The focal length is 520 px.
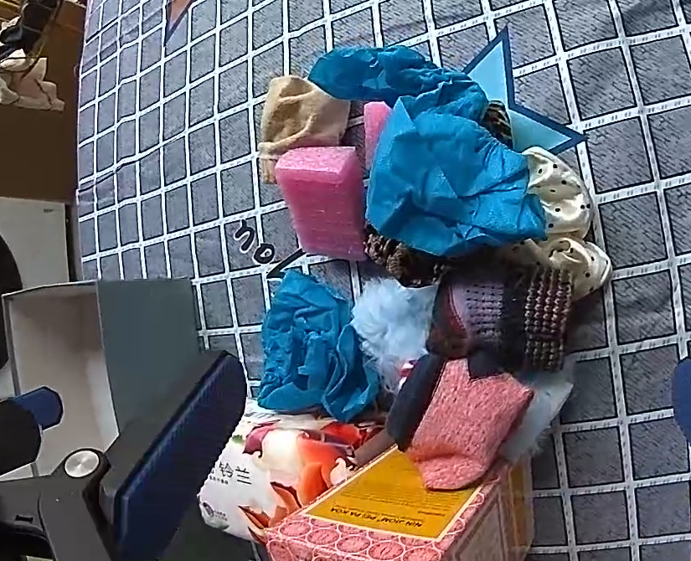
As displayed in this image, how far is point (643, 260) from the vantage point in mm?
238

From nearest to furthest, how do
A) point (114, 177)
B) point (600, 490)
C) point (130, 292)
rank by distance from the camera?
point (600, 490) → point (130, 292) → point (114, 177)

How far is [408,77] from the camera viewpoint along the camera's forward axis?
0.242 metres

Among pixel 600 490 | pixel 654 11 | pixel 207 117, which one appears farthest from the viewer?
pixel 207 117

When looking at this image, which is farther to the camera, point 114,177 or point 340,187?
point 114,177

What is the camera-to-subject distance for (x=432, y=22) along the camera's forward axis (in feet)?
0.978

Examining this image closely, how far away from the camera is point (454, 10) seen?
11.36 inches

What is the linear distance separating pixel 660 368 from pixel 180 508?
248 mm

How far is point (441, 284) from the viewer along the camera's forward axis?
0.243 meters

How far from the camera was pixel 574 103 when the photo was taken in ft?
0.827

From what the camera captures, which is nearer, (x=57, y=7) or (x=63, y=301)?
(x=63, y=301)

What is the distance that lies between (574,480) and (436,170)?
0.653 ft

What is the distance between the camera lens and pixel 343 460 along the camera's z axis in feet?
0.895

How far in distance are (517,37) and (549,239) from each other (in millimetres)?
127

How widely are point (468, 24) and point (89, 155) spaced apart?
423 mm

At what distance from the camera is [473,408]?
0.712 feet

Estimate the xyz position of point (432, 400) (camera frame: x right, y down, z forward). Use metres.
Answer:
(0.037, 0.054, 0.223)

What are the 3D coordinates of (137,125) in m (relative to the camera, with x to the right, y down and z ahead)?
(-0.210, -0.142, 0.464)

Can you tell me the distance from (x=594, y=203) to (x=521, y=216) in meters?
0.082

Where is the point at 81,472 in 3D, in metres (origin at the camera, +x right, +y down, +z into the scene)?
(-0.048, 0.035, 0.078)

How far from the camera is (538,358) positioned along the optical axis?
0.234m

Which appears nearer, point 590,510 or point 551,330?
point 551,330

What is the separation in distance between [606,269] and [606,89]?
0.100m
